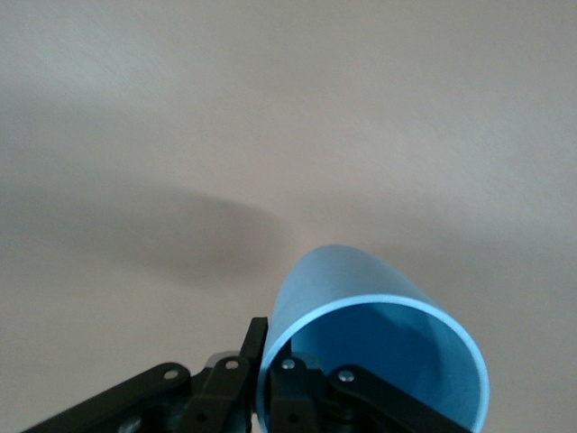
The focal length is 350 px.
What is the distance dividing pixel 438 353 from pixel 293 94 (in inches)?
8.19

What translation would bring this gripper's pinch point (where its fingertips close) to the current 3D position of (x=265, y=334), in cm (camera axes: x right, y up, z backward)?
(-0.1, 1.3, 1.4)

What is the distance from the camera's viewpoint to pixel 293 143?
281 mm

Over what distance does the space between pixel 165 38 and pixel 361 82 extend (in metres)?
0.151

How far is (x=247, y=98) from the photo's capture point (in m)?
0.270

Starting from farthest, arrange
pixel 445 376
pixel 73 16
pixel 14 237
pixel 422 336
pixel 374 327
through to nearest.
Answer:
pixel 14 237 → pixel 73 16 → pixel 374 327 → pixel 422 336 → pixel 445 376

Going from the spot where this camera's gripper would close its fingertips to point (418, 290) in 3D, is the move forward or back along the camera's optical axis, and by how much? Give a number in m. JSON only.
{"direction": "back", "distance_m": 0.030}

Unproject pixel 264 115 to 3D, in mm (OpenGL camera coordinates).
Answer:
(-21, 83, -274)

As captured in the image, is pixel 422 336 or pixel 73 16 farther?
pixel 73 16

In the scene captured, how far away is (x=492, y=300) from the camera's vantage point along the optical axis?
0.323 meters

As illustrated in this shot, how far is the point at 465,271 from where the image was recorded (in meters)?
0.315

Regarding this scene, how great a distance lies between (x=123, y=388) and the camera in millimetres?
106

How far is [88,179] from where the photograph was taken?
0.276m

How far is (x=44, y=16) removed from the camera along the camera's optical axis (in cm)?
24.9

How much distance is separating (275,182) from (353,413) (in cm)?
20.6

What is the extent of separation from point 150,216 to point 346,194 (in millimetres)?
163

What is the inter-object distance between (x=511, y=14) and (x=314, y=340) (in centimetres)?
28.7

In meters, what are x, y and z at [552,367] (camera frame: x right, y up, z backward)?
(0.259, -0.146, -0.344)

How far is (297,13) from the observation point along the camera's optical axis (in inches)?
10.22

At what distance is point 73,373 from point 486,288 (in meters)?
0.384

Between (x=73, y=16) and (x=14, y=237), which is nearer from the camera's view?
(x=73, y=16)

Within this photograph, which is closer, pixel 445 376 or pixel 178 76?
pixel 445 376

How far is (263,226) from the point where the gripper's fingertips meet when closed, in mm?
142

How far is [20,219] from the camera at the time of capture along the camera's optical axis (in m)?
0.279

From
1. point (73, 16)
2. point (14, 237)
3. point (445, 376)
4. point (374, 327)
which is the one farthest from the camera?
point (14, 237)

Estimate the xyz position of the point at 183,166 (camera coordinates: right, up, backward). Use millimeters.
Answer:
(-86, 43, -279)

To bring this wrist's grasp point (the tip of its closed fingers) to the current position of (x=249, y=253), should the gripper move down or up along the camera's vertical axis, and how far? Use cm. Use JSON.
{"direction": "up", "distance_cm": 3.4}
